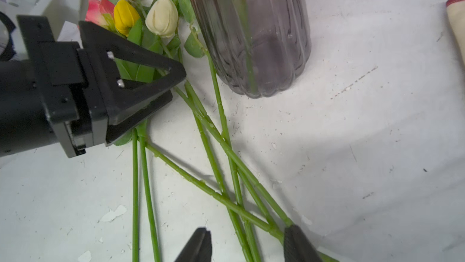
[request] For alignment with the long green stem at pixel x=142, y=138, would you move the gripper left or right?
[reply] Left.
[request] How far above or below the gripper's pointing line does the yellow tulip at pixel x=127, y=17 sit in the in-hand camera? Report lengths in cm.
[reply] Up 9 centimetres.
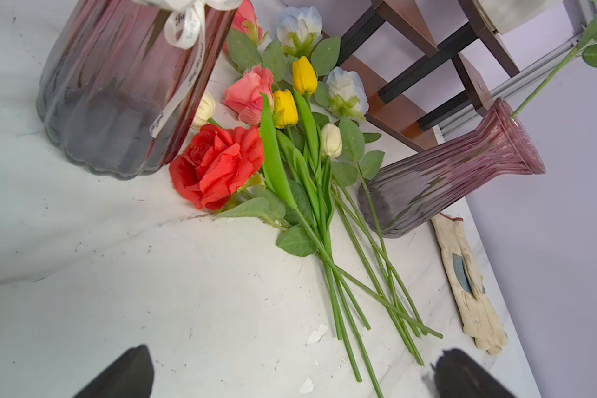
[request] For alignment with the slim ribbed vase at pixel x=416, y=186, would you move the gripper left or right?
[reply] Right.
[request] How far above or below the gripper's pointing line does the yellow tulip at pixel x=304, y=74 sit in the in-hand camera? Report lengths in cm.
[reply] Up 3 centimetres.
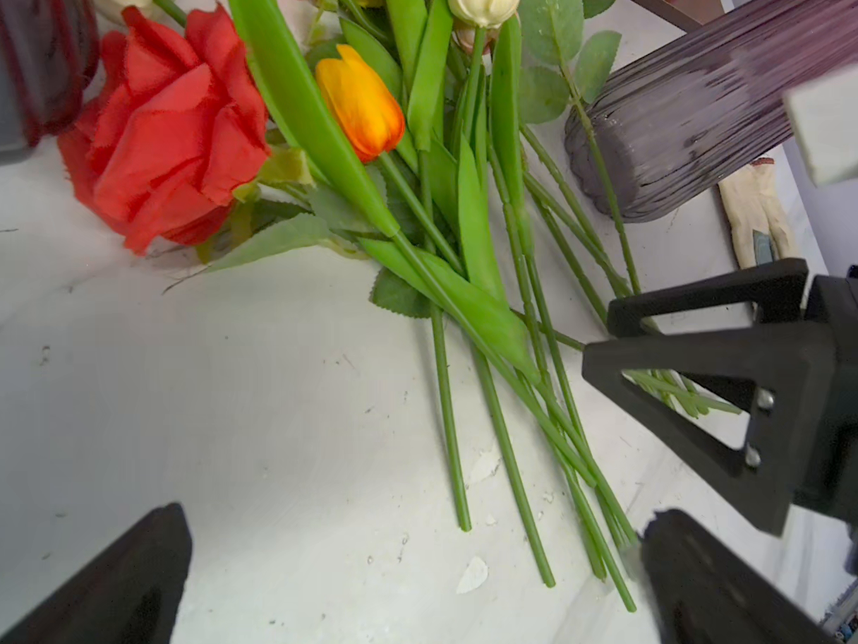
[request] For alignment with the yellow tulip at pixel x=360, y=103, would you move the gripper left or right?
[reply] Left.
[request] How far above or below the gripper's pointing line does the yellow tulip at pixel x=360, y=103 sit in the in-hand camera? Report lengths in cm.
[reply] Up 6 centimetres.
